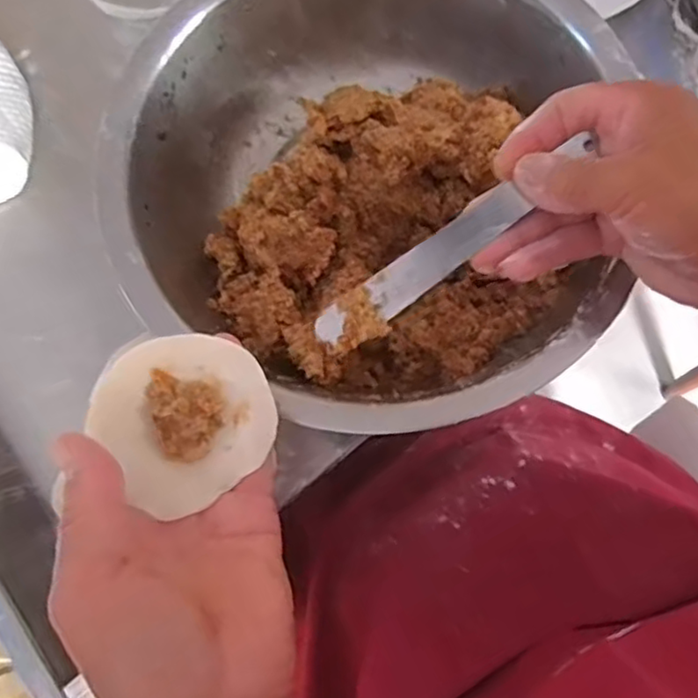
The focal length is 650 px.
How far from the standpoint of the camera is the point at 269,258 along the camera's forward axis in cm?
36.1

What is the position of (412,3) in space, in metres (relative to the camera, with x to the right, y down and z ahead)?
(0.040, -0.211, 0.390)

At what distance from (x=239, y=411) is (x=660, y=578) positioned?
240mm

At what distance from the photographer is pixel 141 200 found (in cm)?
35.5

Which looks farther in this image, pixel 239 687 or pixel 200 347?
pixel 200 347

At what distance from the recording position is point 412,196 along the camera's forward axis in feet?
1.228

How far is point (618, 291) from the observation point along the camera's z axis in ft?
1.004

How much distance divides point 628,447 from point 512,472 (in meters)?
0.127

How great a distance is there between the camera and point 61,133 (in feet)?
1.466

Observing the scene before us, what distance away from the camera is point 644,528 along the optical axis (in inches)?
14.15

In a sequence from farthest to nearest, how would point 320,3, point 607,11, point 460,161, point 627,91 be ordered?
1. point 607,11
2. point 320,3
3. point 460,161
4. point 627,91

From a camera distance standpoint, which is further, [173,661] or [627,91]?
[627,91]

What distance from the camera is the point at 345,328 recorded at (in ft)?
0.998

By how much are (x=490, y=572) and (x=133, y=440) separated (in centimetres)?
21.1

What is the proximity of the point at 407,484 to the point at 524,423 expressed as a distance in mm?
97

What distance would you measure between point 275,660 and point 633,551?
217 millimetres

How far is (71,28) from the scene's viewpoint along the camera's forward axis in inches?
18.57

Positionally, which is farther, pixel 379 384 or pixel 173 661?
pixel 379 384

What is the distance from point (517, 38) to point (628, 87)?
0.144m

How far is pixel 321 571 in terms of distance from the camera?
414 mm

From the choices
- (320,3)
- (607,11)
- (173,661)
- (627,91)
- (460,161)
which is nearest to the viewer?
(173,661)

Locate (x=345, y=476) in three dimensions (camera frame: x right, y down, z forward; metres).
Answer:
(-0.001, 0.092, 0.470)

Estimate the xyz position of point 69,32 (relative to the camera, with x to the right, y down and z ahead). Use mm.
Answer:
(-193, -221, 471)
